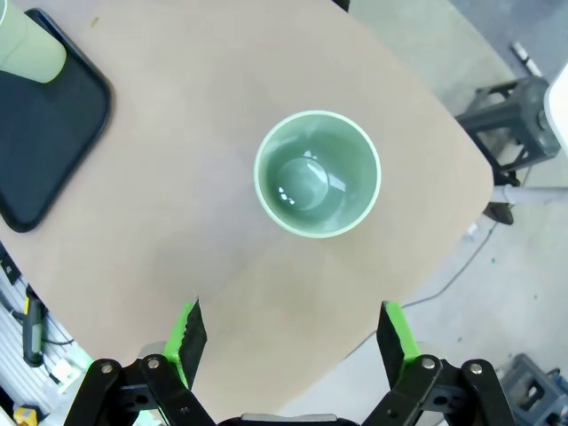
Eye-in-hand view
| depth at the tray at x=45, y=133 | 357 millimetres |
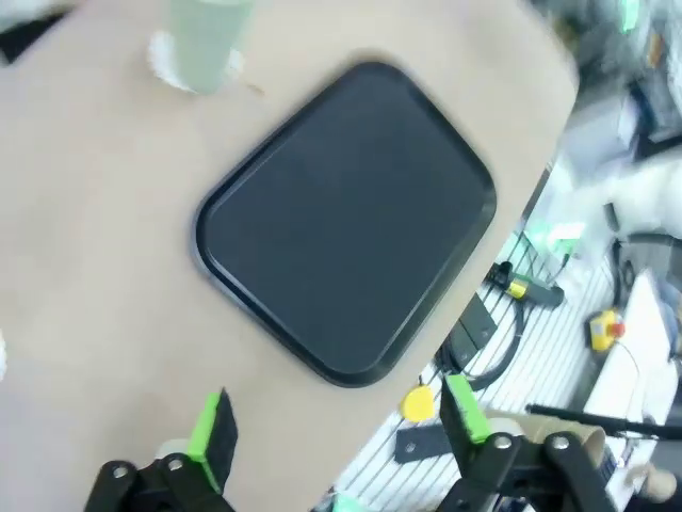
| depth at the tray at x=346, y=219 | 411 millimetres |
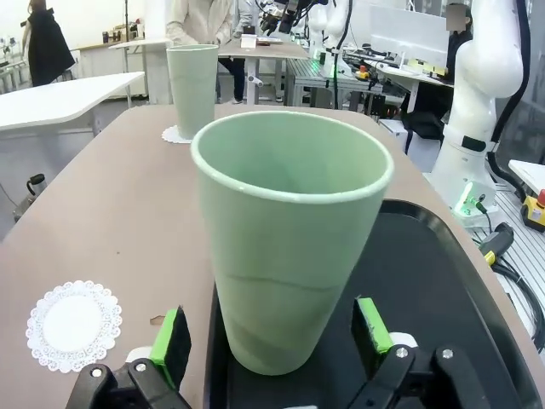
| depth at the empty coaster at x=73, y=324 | 212 millimetres |
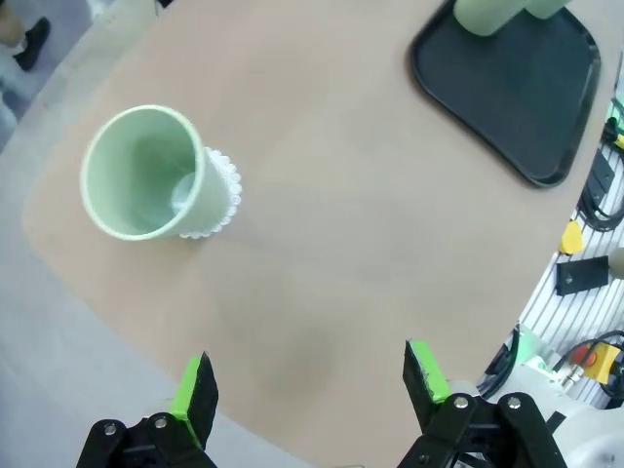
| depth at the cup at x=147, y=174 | 285 millimetres |
